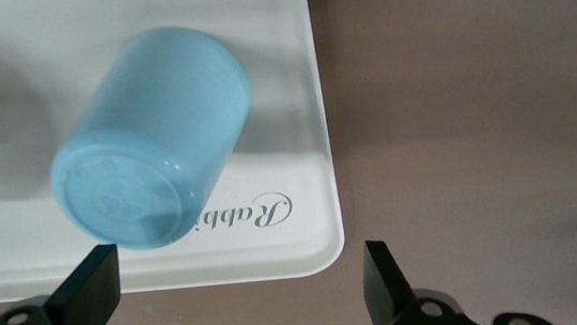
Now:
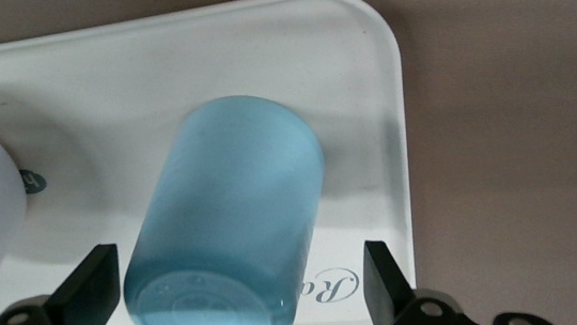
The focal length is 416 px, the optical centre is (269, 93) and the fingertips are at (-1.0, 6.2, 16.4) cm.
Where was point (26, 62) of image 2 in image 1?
out of view
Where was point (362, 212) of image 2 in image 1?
[289, 138]
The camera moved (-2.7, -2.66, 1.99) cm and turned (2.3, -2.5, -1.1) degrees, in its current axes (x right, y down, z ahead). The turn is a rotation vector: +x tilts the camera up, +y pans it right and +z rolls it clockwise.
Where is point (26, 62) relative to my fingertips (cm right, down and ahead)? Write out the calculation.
Same point in image 1: out of view, so can't triangulate
Depth ≈ 19.2 cm
Right of the camera ≈ -11.4 cm
Down from the camera ≈ -1.4 cm
Offset = (right, down, depth) - fingertips = (-11.4, -1.4, 19.2) - (-1.0, 6.2, 16.4) = (-10.4, -7.6, 2.8) cm
Between the fingers? no
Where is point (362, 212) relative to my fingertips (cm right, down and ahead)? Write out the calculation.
Same point in image 1: (289, 138)
Lens distortion: small
With the camera's turn undone = (289, 138) rotated by (-2.3, 2.5, 1.1) degrees = (306, 156)
Shift in x = 306 - 362 = -56 px
Pixels from centre = 306 - 269 = 37 px
Depth = (focal length · move right - pixels from centre · move ahead) / shift = (416 · (-2.7) - 37 · 1.99) / (-56) = (-1123.2 - 73.63) / (-56) = -1196.83 / (-56) = 21.4 cm
Right of the camera = (x - centre x) · depth / focal length = (362 - 269) · 21.4 / 416 = 4.8 cm
Down from the camera = (y - centre y) · depth / focal length = (212 - 93) · 21.4 / 416 = 6.1 cm
Offset = (right, down, depth) - fingertips = (4.8, 6.1, 21.4) - (-1.0, 6.2, 16.4) = (5.8, -0.1, 5.0) cm
Between the fingers? no
